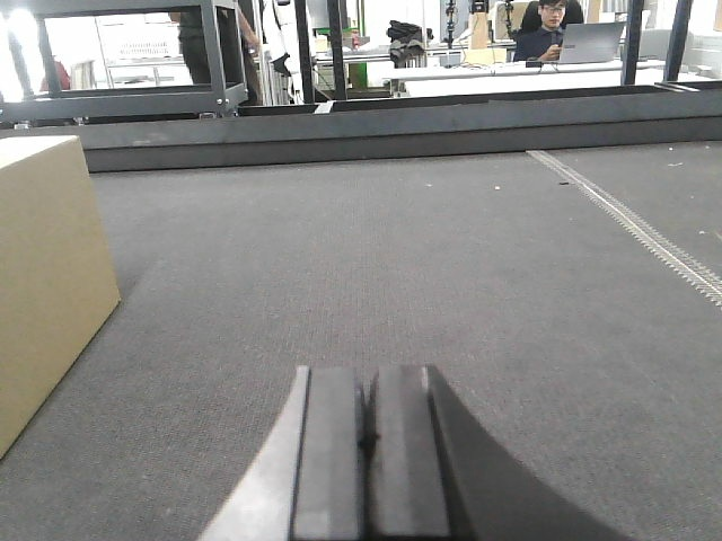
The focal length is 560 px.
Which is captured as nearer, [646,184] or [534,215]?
[534,215]

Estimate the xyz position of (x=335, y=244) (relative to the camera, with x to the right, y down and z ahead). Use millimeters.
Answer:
(-26, -9, 588)

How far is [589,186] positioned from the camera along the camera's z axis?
0.728m

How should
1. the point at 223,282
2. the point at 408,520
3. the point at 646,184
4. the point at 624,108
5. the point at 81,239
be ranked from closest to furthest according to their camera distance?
the point at 408,520 → the point at 81,239 → the point at 223,282 → the point at 646,184 → the point at 624,108

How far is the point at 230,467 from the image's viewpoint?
30.1 centimetres

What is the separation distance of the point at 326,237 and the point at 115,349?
254mm

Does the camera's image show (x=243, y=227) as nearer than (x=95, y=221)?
No

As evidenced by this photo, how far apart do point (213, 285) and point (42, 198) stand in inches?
6.64

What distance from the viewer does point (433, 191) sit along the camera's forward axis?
2.455 ft

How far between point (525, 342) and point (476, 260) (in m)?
0.143

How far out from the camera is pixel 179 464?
306mm

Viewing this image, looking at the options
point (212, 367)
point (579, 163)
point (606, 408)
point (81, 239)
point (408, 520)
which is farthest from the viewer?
point (579, 163)

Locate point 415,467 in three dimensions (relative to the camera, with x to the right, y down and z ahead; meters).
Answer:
(0.008, 0.031, 0.081)

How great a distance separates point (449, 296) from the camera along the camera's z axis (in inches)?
18.36

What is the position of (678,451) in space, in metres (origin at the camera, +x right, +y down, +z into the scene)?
(0.167, 0.105, 0.296)

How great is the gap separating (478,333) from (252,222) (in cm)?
35.0

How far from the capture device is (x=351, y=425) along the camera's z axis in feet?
0.295

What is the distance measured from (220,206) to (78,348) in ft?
1.133

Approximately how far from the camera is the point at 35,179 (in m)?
0.376

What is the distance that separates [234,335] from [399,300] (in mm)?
137

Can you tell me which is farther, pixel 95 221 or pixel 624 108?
pixel 624 108

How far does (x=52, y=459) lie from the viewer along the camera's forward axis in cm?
31.7

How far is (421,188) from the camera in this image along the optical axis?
75.6cm
